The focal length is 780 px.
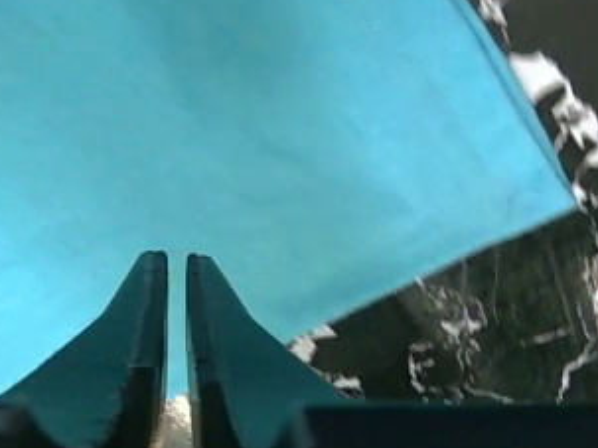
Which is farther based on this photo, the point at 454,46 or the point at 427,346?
the point at 427,346

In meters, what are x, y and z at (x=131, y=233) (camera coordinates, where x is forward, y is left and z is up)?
(0.191, 0.042, -0.002)

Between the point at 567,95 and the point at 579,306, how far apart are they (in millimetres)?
76

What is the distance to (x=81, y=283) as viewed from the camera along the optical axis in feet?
0.65

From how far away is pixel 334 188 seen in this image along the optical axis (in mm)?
196

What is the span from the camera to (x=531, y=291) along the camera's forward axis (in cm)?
23.6

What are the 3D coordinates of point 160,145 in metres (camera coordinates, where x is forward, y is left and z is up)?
(0.178, 0.032, 0.018)

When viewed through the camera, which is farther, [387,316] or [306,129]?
[387,316]

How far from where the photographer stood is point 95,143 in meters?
0.17

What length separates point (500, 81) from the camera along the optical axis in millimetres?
188

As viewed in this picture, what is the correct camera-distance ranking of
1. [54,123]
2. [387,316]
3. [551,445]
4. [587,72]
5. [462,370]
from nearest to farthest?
[551,445], [54,123], [587,72], [387,316], [462,370]

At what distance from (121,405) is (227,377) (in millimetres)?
14

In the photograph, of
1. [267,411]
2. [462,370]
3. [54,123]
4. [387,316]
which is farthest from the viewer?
[462,370]

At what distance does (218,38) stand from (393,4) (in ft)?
0.13

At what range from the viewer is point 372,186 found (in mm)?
199

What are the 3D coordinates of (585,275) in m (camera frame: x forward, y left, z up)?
(0.236, -0.081, -0.014)

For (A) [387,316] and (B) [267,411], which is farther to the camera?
(A) [387,316]

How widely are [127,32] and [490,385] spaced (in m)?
0.17

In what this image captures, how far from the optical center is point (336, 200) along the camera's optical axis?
199mm

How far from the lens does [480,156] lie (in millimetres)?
201

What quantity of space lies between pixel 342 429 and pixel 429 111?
0.526 ft

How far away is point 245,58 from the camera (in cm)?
16.9

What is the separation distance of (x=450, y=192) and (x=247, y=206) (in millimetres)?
53
